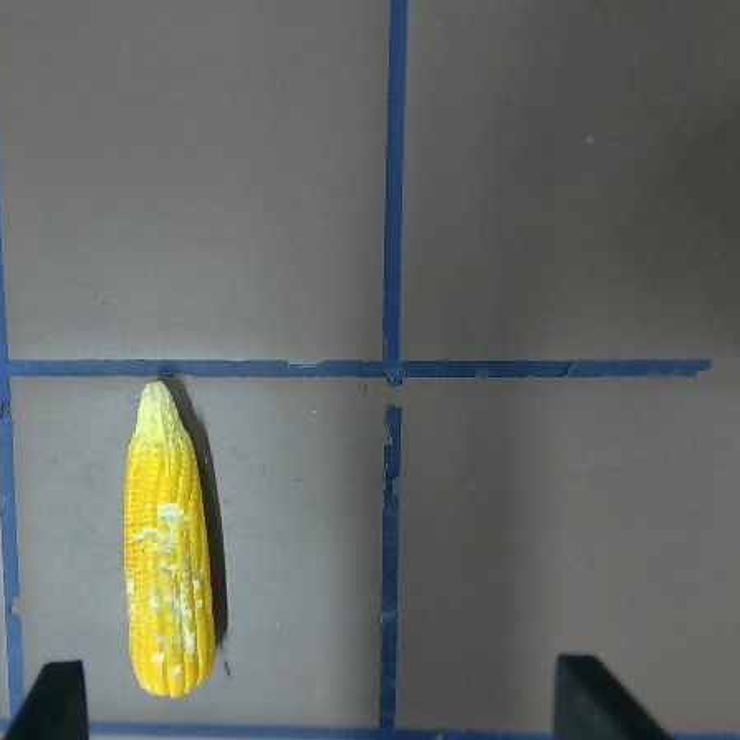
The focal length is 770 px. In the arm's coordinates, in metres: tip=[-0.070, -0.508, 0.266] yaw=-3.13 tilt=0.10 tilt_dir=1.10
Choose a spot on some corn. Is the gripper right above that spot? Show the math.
Corn: pixel (168, 547)
Spot straight below the gripper: (300, 406)
Offset right in the image ≈ -0.072 m
Offset up in the image ≈ -0.069 m
Image right, in the arm's axes = (cos(yaw), sin(yaw)) = (cos(-3.13), sin(-3.13)) = (-1.000, -0.012)
Image up, in the arm's axes = (-sin(yaw), cos(yaw)) = (0.012, -1.000)
Move = offset right · image right + offset up · image up = -0.072 · (-1.000, -0.012) + (-0.069) · (0.012, -1.000) = (0.071, 0.070) m
Target = tip + move = (-0.070, -0.508) + (0.071, 0.070) = (0.001, -0.438) m
Distance to move = √(0.071² + 0.070²) = 0.100 m
Lined up (within 0.02 m)? 0.100 ≥ 0.02, so no
